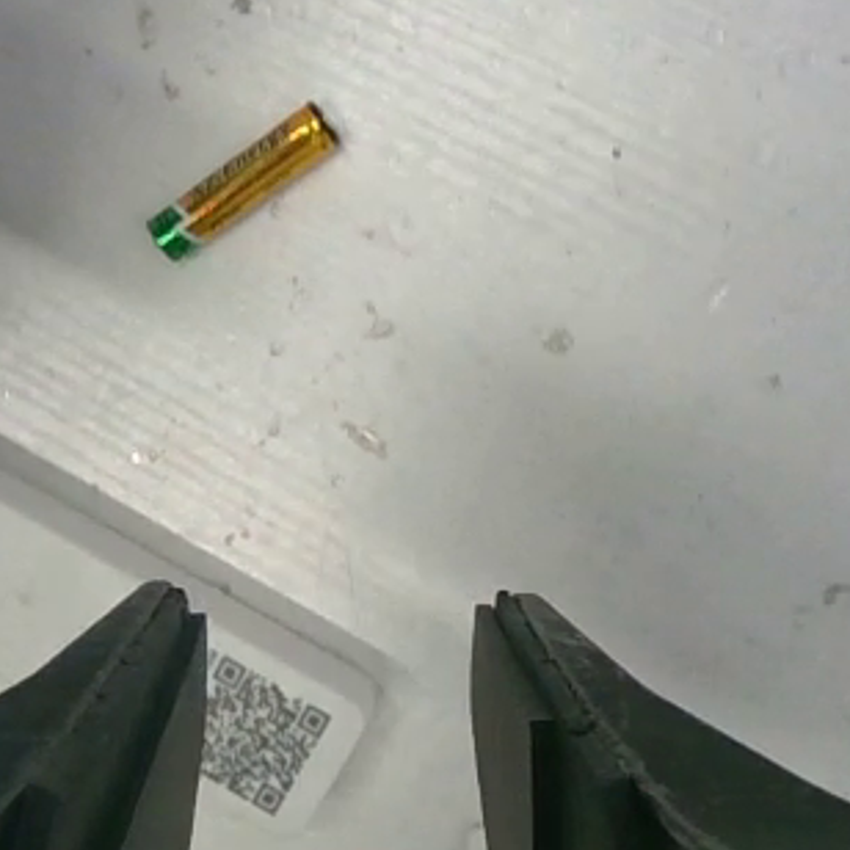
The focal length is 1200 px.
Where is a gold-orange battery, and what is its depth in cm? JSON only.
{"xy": [291, 150], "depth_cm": 23.9}
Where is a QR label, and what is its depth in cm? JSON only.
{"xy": [266, 729], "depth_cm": 24.5}
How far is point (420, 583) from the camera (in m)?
0.26
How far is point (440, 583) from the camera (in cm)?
25.7
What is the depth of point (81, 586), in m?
0.25
